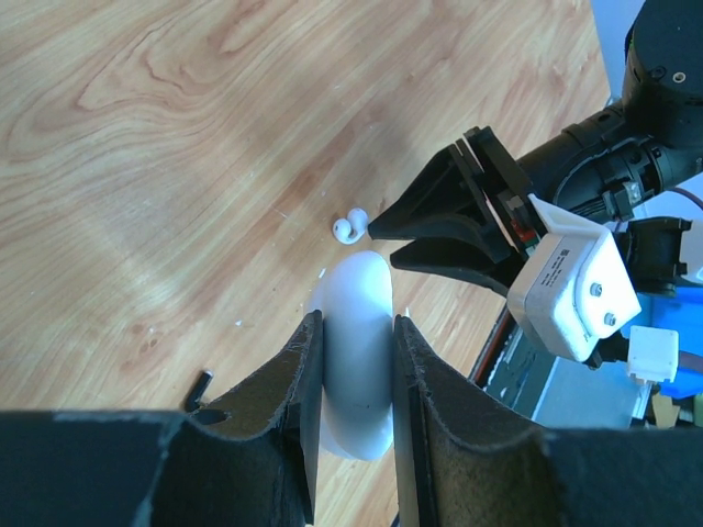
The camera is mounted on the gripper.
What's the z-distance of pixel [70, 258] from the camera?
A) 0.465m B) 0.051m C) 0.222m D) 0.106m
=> C
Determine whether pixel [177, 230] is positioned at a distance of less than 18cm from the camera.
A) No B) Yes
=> A
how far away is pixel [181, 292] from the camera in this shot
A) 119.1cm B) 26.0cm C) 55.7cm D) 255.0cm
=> B
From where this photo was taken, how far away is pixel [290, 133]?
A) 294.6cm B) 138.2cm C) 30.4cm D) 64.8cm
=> C
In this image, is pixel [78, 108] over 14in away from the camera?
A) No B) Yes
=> A
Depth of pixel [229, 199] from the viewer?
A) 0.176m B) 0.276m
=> B
